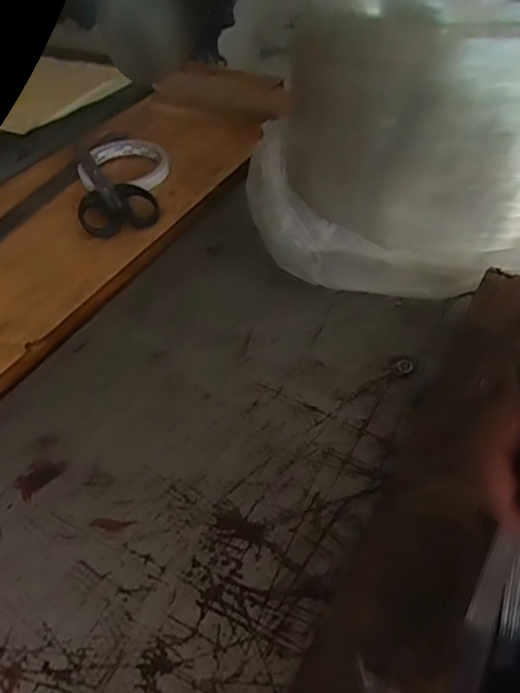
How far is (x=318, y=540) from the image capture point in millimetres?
310

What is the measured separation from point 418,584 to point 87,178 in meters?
0.489

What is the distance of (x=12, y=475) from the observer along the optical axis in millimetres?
344

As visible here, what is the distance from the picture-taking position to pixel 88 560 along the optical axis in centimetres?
30.6

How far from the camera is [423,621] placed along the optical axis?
0.779ft

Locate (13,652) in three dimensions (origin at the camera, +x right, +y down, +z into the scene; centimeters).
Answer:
(-12.7, 15.7, 27.4)

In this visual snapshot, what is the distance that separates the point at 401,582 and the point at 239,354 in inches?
8.09

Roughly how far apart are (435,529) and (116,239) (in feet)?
1.197

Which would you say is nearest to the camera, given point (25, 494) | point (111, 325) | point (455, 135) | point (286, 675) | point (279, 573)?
point (286, 675)

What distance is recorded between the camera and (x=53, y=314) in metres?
0.424

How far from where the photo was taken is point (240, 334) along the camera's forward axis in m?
0.427

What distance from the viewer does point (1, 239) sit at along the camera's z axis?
493 mm

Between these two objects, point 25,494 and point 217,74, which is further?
point 217,74

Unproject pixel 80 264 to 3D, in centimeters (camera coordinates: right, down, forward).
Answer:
(-15.5, -7.1, 46.3)

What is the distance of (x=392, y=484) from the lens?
32.6 cm

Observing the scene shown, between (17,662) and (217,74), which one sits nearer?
(17,662)

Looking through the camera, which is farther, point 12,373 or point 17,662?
point 12,373

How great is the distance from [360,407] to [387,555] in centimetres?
11.6

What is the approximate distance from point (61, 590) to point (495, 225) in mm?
402

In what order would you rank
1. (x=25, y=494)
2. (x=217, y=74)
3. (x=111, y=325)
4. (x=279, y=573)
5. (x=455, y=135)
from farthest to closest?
1. (x=217, y=74)
2. (x=111, y=325)
3. (x=455, y=135)
4. (x=25, y=494)
5. (x=279, y=573)

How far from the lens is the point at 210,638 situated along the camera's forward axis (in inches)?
10.88

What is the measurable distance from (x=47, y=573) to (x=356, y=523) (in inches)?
7.05

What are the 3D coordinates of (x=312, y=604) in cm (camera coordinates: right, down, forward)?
(2.8, 13.8, 28.5)
